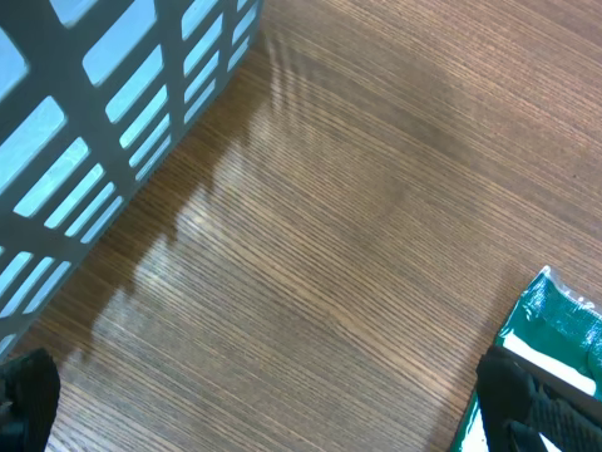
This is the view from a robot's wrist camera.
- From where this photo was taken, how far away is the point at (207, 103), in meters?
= 0.218
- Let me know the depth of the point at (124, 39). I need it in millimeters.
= 97
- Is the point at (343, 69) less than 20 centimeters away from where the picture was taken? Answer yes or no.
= No
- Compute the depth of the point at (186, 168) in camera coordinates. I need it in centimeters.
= 23.8
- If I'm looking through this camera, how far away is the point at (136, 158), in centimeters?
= 16.4
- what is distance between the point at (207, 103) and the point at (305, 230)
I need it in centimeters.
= 9.0
